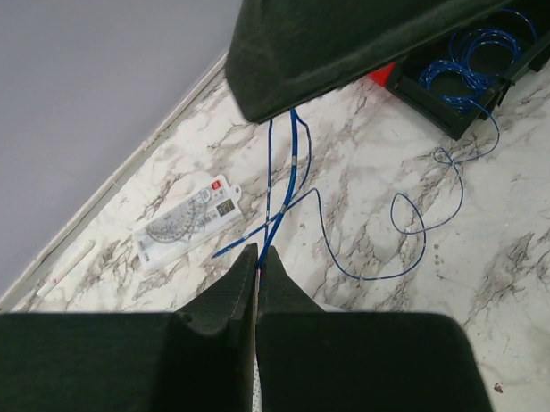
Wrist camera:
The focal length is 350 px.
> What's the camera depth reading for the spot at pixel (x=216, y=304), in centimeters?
8.3cm
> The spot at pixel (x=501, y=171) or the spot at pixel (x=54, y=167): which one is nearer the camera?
the spot at pixel (x=501, y=171)
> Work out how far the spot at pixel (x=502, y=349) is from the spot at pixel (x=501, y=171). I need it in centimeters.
20.3cm
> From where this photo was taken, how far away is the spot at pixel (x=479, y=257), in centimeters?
39.6cm
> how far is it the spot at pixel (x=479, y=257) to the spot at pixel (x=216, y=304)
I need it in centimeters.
40.1cm
